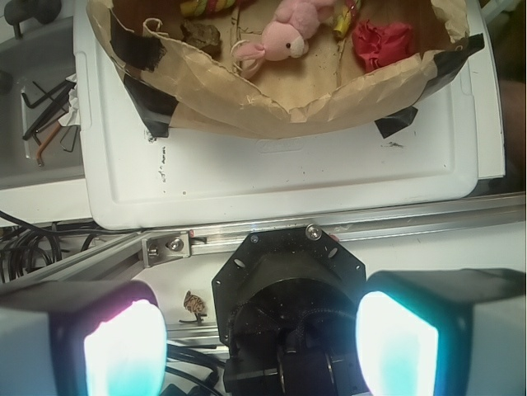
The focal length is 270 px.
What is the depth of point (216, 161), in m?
0.28
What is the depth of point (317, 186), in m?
0.28
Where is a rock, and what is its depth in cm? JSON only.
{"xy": [201, 33], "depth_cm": 25.8}
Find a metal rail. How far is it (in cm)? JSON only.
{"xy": [346, 228], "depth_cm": 28.2}
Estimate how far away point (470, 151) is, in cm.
27.9
